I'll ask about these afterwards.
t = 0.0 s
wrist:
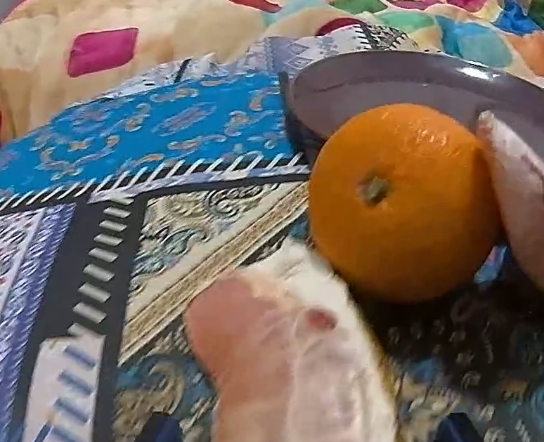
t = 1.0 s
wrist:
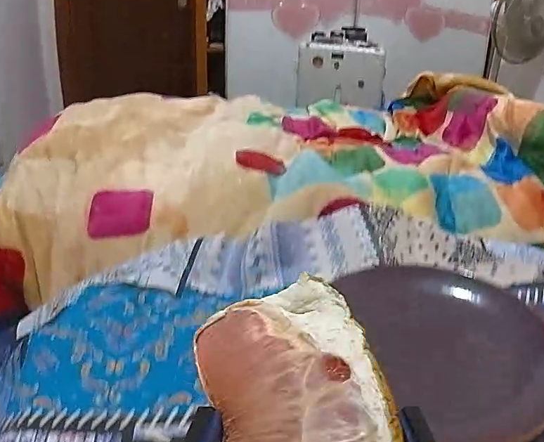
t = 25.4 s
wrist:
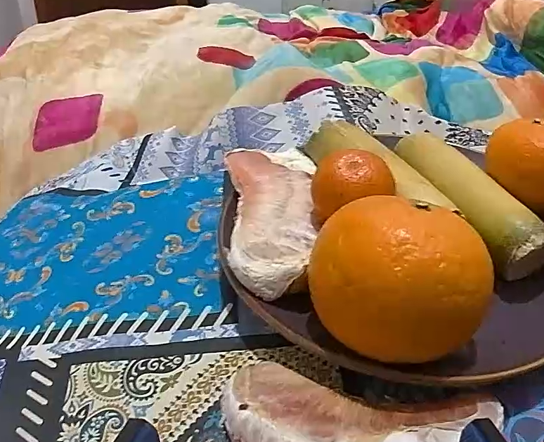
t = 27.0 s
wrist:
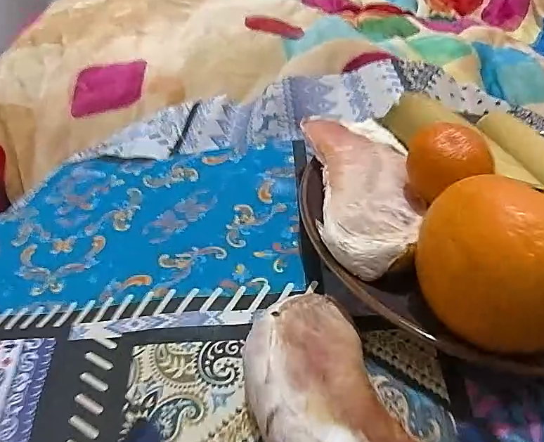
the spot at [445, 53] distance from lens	49.8 cm
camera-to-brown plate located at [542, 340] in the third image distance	14.2 cm
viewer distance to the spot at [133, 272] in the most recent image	19.2 cm
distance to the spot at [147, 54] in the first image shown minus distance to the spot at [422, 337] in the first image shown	34.8 cm
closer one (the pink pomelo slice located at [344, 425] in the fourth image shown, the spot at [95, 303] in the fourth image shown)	the pink pomelo slice located at [344, 425] in the fourth image shown
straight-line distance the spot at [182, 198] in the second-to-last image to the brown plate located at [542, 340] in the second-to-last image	20.9 cm
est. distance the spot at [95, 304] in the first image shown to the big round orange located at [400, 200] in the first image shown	11.4 cm
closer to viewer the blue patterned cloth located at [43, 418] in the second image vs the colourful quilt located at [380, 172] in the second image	the blue patterned cloth
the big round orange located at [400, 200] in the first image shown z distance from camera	11.9 cm
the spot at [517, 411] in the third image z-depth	13.6 cm
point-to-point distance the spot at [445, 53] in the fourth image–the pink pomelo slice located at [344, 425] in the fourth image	51.9 cm
